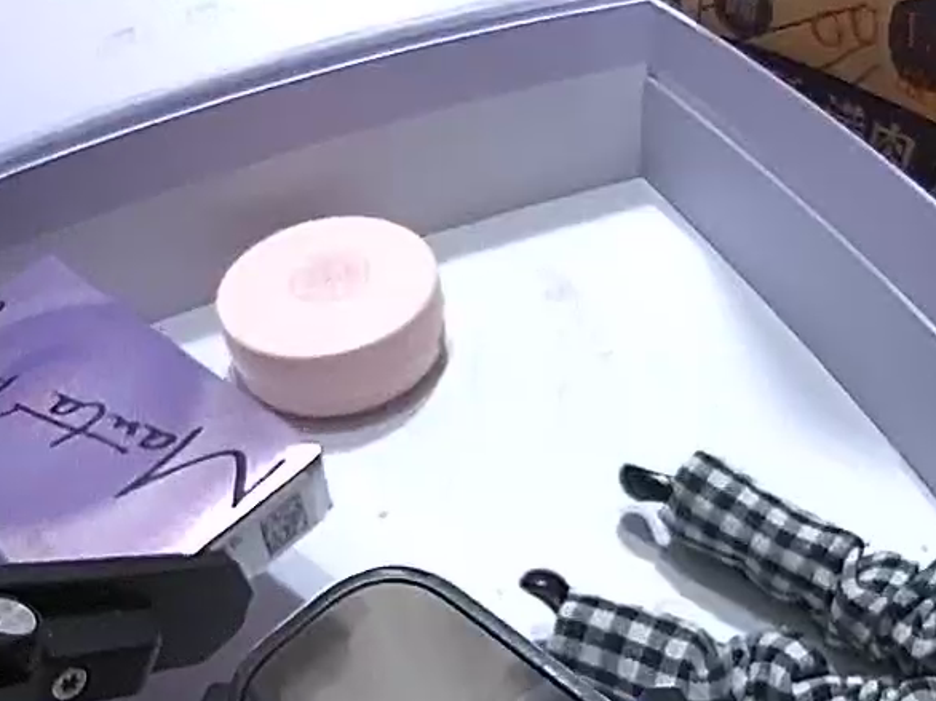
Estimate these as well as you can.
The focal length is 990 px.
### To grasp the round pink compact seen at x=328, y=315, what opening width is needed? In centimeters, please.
5 centimeters

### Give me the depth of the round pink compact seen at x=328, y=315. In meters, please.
0.21 meters

